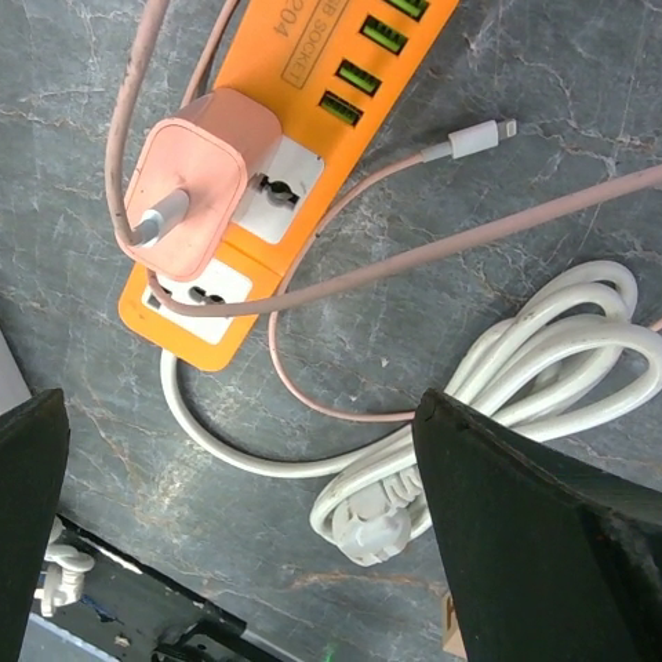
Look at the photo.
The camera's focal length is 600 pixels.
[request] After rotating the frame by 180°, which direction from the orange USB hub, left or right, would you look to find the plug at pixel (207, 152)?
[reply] right
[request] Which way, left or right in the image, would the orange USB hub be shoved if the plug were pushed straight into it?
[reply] right
